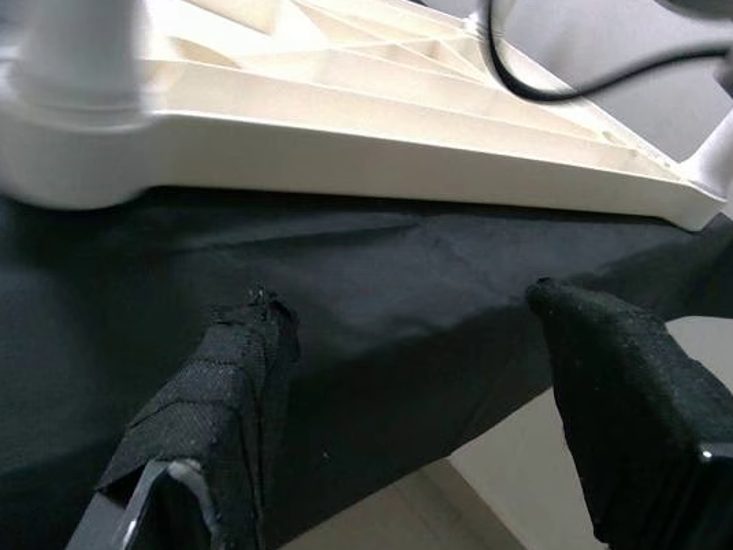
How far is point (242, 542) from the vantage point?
2.92 inches

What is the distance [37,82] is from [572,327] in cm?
17.2

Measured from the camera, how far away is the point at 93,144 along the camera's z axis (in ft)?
0.595

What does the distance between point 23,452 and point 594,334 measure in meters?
0.130

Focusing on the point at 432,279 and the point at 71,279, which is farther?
the point at 432,279

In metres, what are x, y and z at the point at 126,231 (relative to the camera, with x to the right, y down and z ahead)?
(-0.085, -0.015, 0.198)

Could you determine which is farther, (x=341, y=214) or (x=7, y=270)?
(x=341, y=214)

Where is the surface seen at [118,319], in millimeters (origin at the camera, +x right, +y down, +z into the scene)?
(-75, 13, 170)

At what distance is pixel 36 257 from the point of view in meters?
0.175

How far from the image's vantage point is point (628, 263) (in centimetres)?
35.3

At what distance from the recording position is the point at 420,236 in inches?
10.78

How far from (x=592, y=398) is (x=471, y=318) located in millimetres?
161

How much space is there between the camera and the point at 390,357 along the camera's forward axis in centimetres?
21.1

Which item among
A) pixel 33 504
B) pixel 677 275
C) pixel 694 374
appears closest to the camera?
pixel 694 374

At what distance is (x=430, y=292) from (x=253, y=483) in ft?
0.563

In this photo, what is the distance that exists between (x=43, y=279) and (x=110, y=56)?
0.072 m

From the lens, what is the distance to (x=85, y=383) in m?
0.151

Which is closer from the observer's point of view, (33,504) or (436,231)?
(33,504)

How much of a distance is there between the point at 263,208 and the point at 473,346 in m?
0.110

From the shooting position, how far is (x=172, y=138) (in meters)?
0.202

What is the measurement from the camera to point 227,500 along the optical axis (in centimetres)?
6.7

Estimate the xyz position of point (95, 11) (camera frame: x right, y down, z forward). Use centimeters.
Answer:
(-8.1, -7.8, 16.3)

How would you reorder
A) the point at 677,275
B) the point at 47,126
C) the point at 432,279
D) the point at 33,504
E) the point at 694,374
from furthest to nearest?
the point at 677,275 → the point at 432,279 → the point at 47,126 → the point at 33,504 → the point at 694,374
